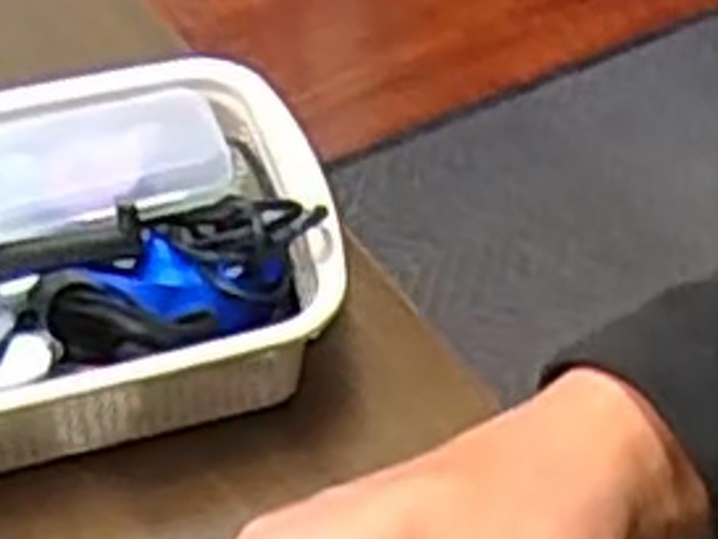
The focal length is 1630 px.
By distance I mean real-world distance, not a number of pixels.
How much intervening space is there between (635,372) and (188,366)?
329 millimetres

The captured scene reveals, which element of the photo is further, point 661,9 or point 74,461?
point 661,9

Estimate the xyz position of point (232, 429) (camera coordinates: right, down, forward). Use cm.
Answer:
(-5.6, 7.1, 73.1)

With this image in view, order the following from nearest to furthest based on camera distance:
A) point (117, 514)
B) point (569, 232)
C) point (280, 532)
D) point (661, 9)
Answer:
point (280, 532) → point (117, 514) → point (569, 232) → point (661, 9)

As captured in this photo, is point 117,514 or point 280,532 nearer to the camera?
point 280,532

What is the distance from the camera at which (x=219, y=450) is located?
2.387 feet

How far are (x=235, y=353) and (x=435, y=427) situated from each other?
0.415 ft

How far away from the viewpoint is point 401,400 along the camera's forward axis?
754mm

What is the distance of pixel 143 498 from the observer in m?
0.715

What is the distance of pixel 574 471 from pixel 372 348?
0.406 meters

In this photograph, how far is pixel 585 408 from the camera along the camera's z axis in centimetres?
36.3

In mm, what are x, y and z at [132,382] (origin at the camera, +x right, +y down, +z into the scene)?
(-92, 46, 669)

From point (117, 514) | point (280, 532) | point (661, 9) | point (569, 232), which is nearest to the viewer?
point (280, 532)

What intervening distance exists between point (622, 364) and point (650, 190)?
1.526m

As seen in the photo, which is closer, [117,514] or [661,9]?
[117,514]

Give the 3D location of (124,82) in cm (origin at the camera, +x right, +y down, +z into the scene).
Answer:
(-11.4, -9.1, 79.9)

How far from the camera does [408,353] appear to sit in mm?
767

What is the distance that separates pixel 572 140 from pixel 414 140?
18.2 centimetres

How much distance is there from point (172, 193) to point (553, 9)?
1.366 m

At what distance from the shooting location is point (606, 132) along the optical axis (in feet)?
6.165

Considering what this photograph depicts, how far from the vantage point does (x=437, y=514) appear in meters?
0.339

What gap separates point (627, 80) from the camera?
1893 millimetres

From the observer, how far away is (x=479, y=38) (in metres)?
2.000
